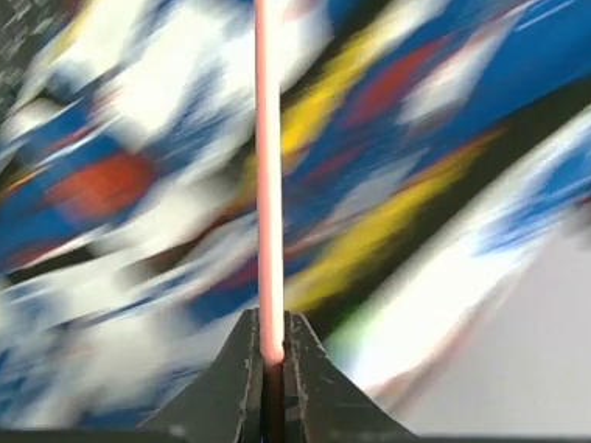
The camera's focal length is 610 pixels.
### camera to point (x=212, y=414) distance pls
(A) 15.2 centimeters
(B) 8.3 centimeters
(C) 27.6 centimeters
B

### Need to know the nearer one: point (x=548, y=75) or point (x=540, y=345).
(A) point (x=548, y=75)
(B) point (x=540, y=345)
A

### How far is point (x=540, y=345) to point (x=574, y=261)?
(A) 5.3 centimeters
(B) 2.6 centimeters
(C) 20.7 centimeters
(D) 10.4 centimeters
D

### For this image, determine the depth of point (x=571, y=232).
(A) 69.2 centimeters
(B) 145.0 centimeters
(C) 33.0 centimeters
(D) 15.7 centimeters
A

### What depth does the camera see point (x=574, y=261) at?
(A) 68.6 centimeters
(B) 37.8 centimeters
A

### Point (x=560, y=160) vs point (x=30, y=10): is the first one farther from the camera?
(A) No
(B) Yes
A

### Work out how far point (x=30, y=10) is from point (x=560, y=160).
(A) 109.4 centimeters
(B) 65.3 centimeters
B

